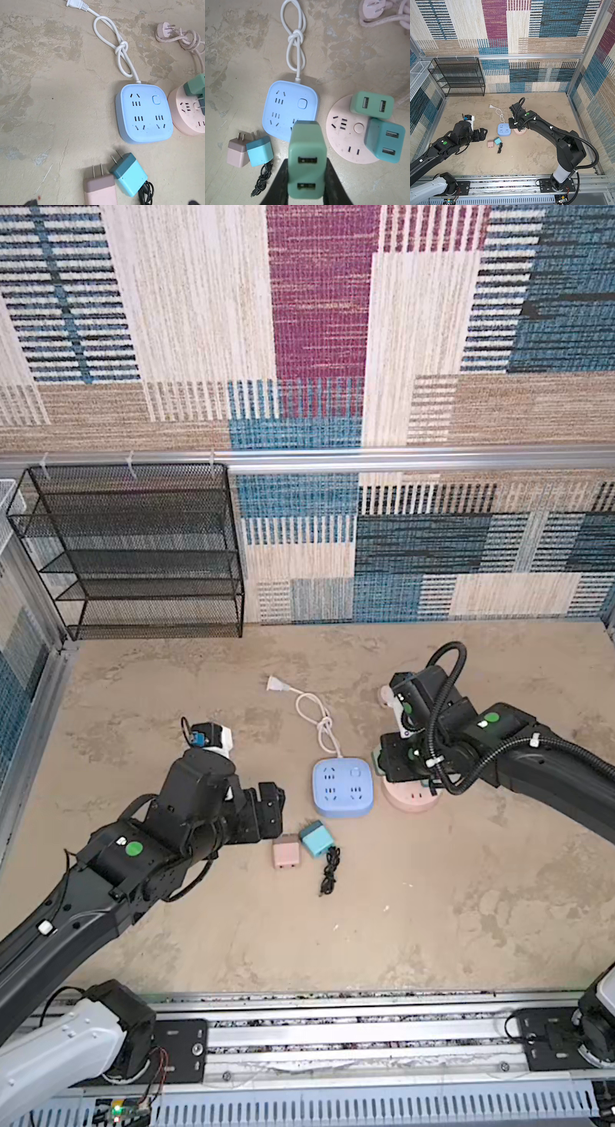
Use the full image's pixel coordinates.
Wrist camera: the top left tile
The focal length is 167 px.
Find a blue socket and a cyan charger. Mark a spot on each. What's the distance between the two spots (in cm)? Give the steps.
Blue socket: at (144, 113), depth: about 29.1 cm
Cyan charger: at (128, 175), depth: about 24.7 cm
Gap across the image: about 8.8 cm
Depth gap = 29.1 - 24.7 = 4.4 cm
Distance = sqrt(gap across the image^2 + depth gap^2) = sqrt(8.8^2 + 4.4^2) = 9.8 cm
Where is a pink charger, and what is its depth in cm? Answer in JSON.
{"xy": [100, 196], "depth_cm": 22.5}
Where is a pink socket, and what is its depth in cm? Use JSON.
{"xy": [190, 119], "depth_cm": 32.4}
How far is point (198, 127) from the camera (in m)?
0.324
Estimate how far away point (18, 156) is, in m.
0.231
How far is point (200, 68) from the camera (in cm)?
43.7
